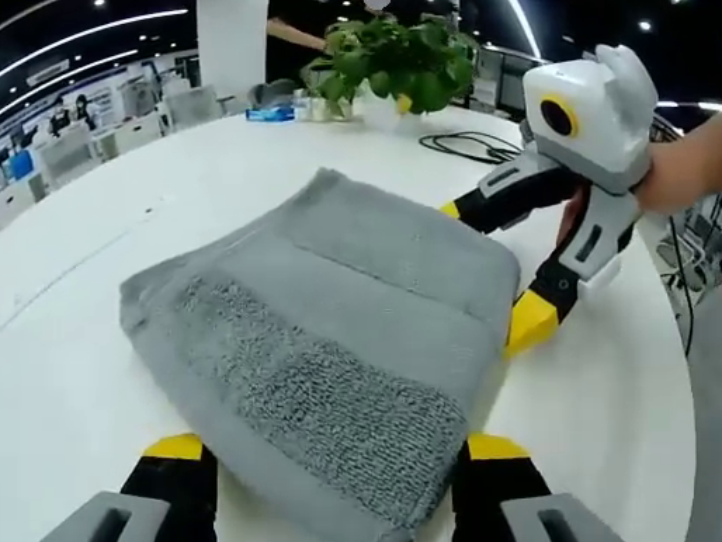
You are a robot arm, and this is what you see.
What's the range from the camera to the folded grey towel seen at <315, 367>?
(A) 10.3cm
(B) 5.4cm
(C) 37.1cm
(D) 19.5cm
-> A
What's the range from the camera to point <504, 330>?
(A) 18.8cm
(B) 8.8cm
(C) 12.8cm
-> C
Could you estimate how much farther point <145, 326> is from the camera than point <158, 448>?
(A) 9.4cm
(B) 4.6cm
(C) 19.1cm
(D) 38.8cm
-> B
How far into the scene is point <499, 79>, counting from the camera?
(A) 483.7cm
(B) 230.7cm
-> A
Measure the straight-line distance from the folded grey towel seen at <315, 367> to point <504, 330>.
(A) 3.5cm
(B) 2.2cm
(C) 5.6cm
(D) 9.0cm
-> D
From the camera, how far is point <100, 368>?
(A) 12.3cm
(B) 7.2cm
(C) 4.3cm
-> A
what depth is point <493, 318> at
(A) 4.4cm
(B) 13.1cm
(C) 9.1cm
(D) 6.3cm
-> B
